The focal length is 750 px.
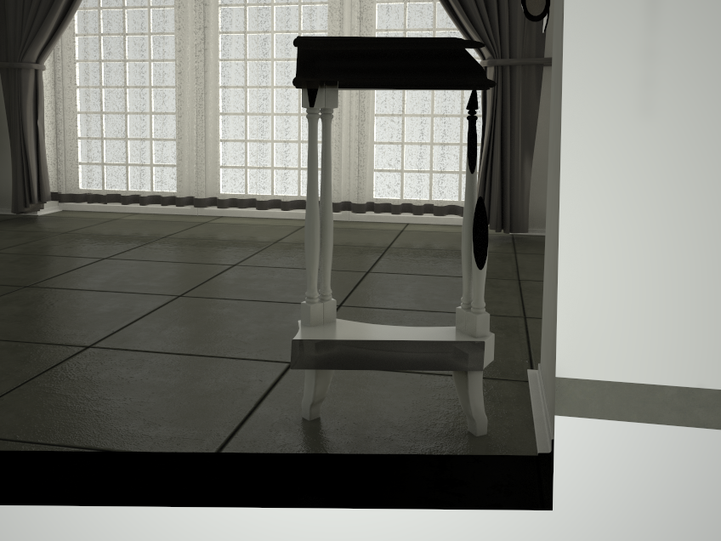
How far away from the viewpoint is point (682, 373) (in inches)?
73.8

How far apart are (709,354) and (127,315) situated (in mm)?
1687

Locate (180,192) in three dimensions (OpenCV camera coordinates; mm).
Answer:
(-1080, -465, 4456)

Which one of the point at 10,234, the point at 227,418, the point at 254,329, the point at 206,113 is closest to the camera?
the point at 227,418

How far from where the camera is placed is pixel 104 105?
14.7 ft

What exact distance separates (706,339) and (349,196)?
273cm

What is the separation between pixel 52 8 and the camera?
414 cm

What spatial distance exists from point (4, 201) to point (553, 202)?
13.7 ft

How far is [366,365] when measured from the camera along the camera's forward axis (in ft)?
4.95

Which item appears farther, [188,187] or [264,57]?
[188,187]

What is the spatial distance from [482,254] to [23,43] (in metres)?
3.71

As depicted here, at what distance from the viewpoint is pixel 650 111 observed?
1766mm

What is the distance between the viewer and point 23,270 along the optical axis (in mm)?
3087

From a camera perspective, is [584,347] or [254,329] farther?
[254,329]

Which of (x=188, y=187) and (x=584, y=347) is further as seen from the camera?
(x=188, y=187)

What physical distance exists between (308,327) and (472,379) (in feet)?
1.13

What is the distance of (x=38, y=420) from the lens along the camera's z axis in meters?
1.60

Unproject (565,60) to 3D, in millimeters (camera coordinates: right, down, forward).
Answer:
(492, -501, 1775)

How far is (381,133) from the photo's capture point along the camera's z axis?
419 cm

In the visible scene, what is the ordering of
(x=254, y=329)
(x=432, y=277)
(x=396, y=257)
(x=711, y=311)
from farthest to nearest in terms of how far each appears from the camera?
(x=396, y=257)
(x=432, y=277)
(x=254, y=329)
(x=711, y=311)

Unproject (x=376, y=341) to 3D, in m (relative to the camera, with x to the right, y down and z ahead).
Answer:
(0.03, 0.15, 1.60)

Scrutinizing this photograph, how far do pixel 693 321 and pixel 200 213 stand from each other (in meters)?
3.52

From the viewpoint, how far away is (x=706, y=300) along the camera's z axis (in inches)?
72.1
